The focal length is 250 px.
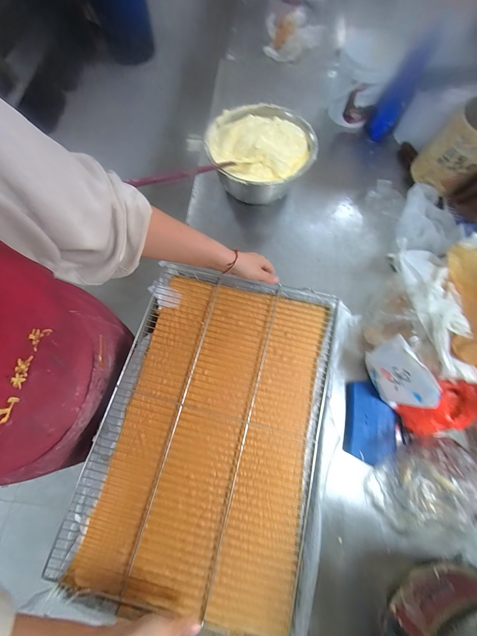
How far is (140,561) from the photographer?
1.295 feet

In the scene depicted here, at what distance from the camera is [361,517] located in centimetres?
44.0

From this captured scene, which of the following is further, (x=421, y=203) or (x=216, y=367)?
(x=421, y=203)

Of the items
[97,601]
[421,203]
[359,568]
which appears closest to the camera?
[97,601]

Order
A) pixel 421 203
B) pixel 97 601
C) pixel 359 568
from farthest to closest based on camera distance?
1. pixel 421 203
2. pixel 359 568
3. pixel 97 601

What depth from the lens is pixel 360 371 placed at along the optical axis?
0.54 metres

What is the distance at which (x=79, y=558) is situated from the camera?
38.8 centimetres

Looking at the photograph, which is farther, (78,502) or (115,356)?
(115,356)

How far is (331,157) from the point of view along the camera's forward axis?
29.79 inches

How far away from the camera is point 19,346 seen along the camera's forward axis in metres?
0.24

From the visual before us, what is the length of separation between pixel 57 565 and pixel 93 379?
28.3 centimetres

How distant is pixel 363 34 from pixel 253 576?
1.05 m

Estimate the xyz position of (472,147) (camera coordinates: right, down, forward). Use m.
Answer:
(0.479, -0.349, 0.502)

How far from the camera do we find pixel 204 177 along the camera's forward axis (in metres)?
0.65

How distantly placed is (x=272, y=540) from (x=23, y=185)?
0.58 metres

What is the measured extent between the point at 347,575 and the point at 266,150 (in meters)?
0.85

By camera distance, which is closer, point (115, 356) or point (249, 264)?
point (249, 264)

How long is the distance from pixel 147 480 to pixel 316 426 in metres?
0.31

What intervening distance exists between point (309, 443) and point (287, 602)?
0.753 ft

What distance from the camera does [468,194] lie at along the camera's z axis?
596 millimetres

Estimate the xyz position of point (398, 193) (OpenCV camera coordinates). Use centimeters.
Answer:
(41.4, -32.1, 63.3)

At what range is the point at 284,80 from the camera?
2.472ft

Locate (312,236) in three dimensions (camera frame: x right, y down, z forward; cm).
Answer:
(18.7, -20.7, 61.9)
